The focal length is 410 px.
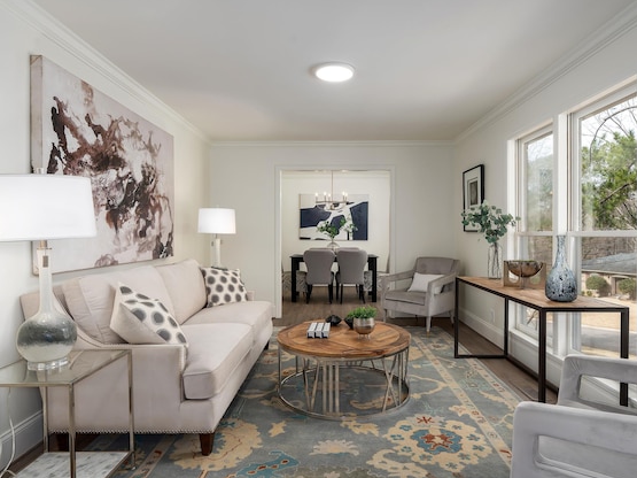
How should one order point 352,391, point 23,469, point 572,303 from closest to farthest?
point 23,469
point 572,303
point 352,391

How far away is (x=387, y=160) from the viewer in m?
5.44

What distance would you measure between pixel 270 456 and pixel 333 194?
6.98 m

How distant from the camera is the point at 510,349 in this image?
373 cm

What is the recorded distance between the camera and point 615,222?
2500 mm

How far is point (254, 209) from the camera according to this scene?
545 centimetres

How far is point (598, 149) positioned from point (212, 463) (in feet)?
9.91

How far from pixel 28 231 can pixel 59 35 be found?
1447mm

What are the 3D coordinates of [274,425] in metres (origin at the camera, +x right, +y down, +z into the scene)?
(-0.26, 1.11, 2.44)

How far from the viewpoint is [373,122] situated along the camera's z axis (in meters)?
4.41

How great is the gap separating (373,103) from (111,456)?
330cm

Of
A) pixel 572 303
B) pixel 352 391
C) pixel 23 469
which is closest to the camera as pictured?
pixel 23 469

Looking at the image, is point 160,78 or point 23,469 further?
point 160,78

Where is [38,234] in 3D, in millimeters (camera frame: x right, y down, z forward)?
(-1117, -16, 1661)

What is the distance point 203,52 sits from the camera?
8.95 ft

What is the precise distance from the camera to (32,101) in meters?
2.23

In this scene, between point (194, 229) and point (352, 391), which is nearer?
point (352, 391)

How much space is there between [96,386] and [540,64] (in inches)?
137

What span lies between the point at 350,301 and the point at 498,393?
4.08 metres

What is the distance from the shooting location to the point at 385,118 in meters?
4.28

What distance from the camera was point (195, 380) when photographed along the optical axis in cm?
211

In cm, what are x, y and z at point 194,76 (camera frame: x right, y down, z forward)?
(-95, -125, 316)

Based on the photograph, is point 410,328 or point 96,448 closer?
point 96,448
